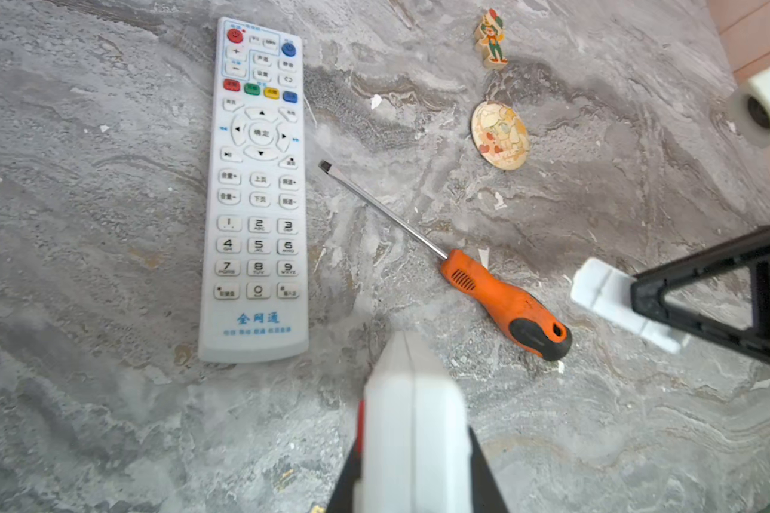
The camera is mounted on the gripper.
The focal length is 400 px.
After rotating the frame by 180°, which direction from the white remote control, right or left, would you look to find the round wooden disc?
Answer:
Left.
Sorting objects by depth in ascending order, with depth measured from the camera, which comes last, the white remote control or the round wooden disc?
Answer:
The round wooden disc.
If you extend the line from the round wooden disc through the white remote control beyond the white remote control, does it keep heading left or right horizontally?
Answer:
Left.
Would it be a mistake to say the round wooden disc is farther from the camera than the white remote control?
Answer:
No.
